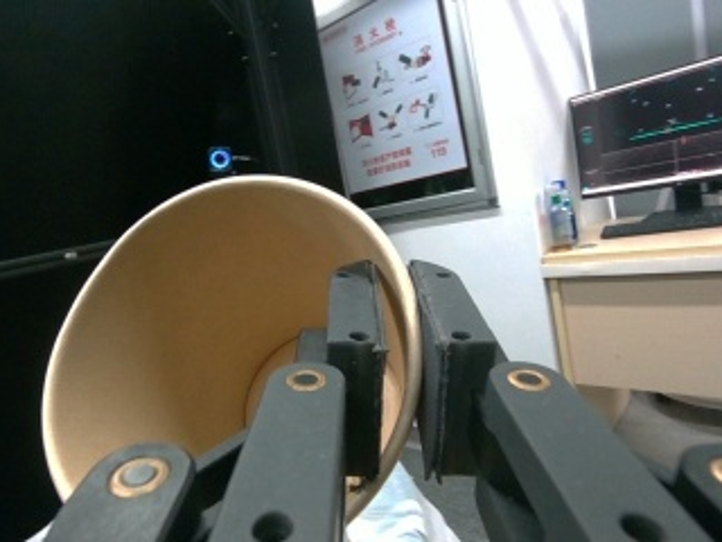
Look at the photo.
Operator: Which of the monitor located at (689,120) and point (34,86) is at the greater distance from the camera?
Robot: The monitor located at (689,120)
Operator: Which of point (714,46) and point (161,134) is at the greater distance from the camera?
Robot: Point (714,46)
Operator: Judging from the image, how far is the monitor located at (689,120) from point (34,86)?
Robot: 1.80 metres
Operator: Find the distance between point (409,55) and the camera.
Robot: 1.53 metres
